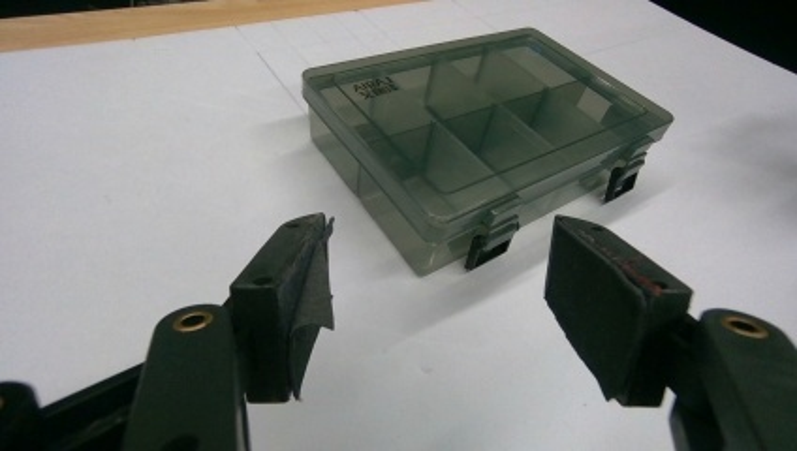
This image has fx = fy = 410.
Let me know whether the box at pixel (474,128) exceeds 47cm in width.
no
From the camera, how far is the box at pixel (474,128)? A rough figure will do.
about 25cm
